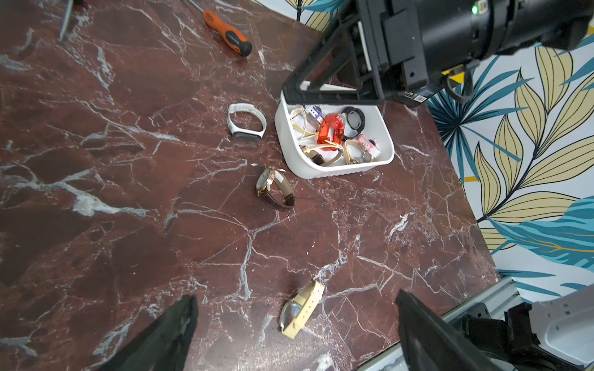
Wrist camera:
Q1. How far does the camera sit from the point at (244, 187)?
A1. The point at (244, 187) has a depth from the camera of 12.6 in.

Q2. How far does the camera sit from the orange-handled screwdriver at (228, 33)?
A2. The orange-handled screwdriver at (228, 33) has a depth from the camera of 15.0 in.

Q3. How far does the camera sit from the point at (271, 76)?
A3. The point at (271, 76) has a depth from the camera of 17.0 in.

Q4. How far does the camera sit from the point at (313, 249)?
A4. The point at (313, 249) has a depth from the camera of 13.4 in.

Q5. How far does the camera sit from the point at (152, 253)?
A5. The point at (152, 253) has a depth from the camera of 9.4 in.

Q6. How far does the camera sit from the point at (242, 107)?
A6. The point at (242, 107) has a depth from the camera of 14.1 in.

